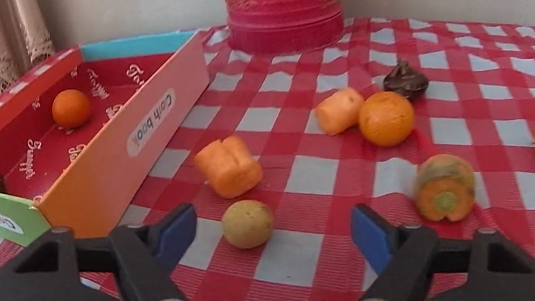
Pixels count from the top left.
If the robot visits the small orange @ (387, 115) first and then the small round yellow-brown fruit @ (248, 219), which way does it travel between them, right or left?
A) right
B) left
B)

When the small round yellow-brown fruit @ (248, 219) is spotted after the small orange @ (387, 115) during a straight side-to-side glance across the photo, toward which side, left or right, is the glance moving?
A) left
B) right
A)

